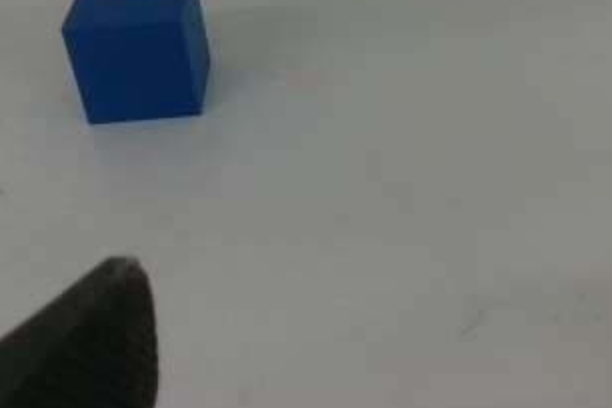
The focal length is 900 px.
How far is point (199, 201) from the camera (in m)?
0.36
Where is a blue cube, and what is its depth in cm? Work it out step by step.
Location: (137, 43)
Endpoints: (69, 52), (206, 40)
Span in the image = √((206 - 69)² + (52 - 40)²) = 138 px
Real span ≈ 6.2 cm
Depth = focal length · real span / span in the image = 900 · 6.2 / 138 = 40.4 cm
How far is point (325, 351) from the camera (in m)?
0.29
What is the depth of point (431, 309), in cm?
30.8
